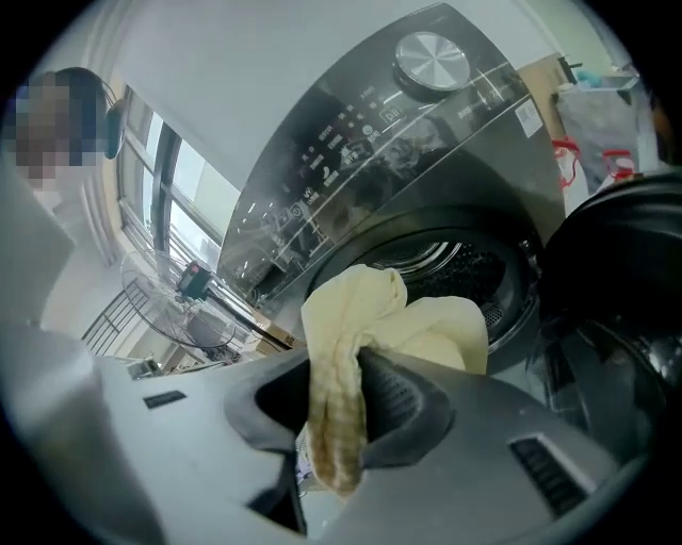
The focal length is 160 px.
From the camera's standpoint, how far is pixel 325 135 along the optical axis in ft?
0.413

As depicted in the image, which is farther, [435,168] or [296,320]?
[296,320]

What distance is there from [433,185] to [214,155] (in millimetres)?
1347

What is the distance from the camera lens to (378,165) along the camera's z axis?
0.447 feet

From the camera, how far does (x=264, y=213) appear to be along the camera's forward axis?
0.196 m

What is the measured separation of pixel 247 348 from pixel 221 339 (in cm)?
237.9

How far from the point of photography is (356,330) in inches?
3.77

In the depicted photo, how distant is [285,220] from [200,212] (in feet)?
6.763

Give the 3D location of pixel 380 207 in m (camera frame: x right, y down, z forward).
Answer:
(0.044, -0.066, 0.161)

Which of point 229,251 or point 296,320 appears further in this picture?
point 296,320

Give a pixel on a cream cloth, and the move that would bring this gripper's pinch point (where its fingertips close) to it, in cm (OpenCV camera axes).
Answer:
(357,310), offset (1.9, -2.7, -0.7)

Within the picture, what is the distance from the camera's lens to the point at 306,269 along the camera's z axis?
0.240 meters

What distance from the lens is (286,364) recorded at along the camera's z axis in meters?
0.071

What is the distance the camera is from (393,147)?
123 mm

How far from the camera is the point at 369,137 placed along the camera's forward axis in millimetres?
123

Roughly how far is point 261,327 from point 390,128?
151.3 cm

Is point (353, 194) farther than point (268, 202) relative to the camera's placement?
No

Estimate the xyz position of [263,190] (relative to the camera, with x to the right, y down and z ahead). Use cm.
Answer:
(-9.3, -9.7, 17.5)
